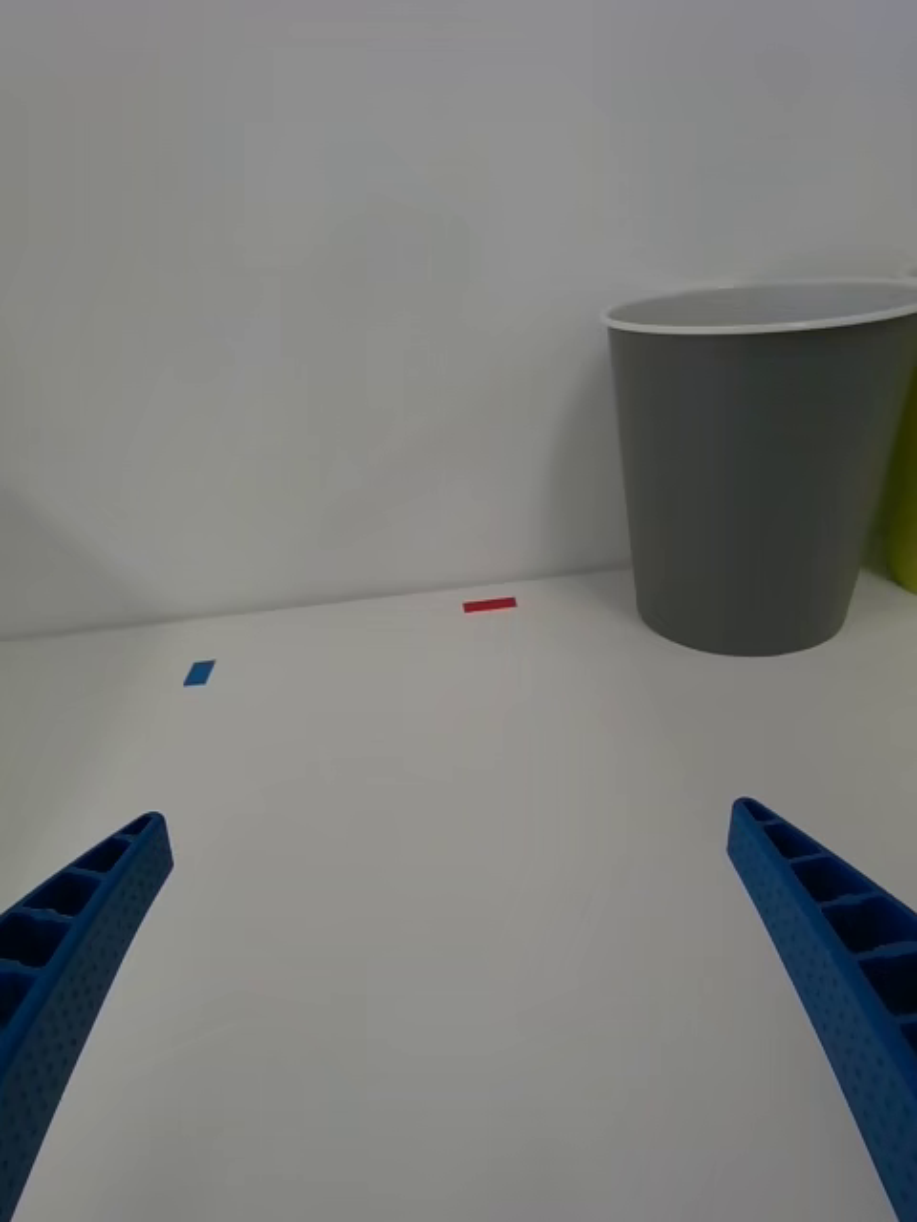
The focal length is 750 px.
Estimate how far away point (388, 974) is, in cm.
34.2
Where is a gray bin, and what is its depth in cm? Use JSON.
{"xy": [755, 461], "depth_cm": 46.1}
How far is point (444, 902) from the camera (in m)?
0.376
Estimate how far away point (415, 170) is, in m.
0.532
